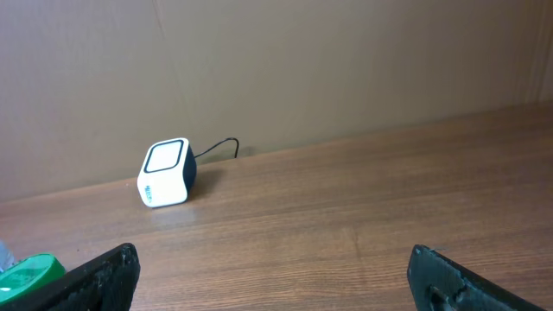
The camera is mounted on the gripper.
Question: How far away from the viewer does the surface at (x=331, y=28) sit in cm? A rough figure will do.
Answer: 54 cm

Question: What's the z-distance of the surface at (x=138, y=214) from the camera in cm? A rough figure will do.
Answer: 52 cm

Question: In this picture, how far from the camera is the surface at (x=349, y=12) in cm? A rough figure will do.
Answer: 53 cm

Question: How far is the surface at (x=349, y=12) to the surface at (x=331, y=28) in cm? A rough figure will do.
Answer: 4 cm

Question: Camera-to-surface at (x=468, y=263) range in cm? A rough figure will do.
Answer: 28 cm

Question: Distance, the surface at (x=468, y=263) to the surface at (x=193, y=186) in cm? A rough figure will do.
Answer: 47 cm

Question: Please determine whether the surface at (x=297, y=259) is closer to the camera than the surface at (x=21, y=215). Return a boolean.
Answer: true

